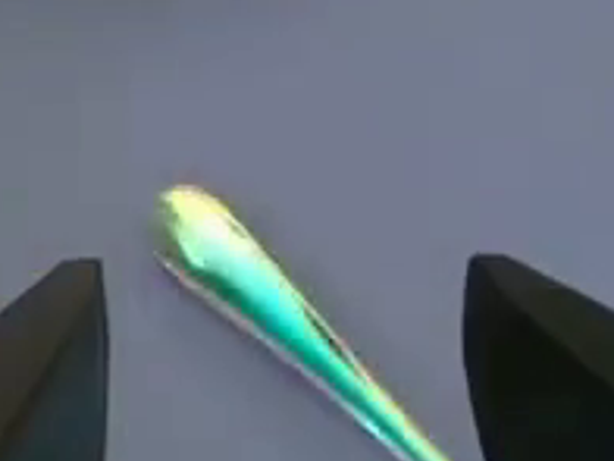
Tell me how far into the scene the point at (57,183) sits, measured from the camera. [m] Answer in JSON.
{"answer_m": 0.236}
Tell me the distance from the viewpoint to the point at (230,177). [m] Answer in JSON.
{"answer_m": 0.250}
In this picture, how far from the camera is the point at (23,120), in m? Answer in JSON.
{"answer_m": 0.235}
